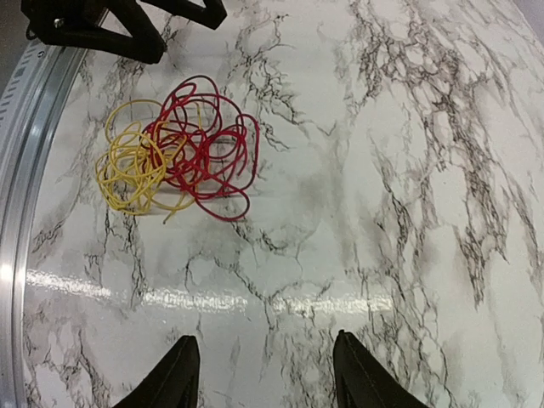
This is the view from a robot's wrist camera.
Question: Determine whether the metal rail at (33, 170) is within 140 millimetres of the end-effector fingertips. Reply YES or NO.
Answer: NO

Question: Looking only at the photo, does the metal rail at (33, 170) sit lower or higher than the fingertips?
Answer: higher

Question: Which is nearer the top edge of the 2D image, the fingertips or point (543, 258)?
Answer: point (543, 258)

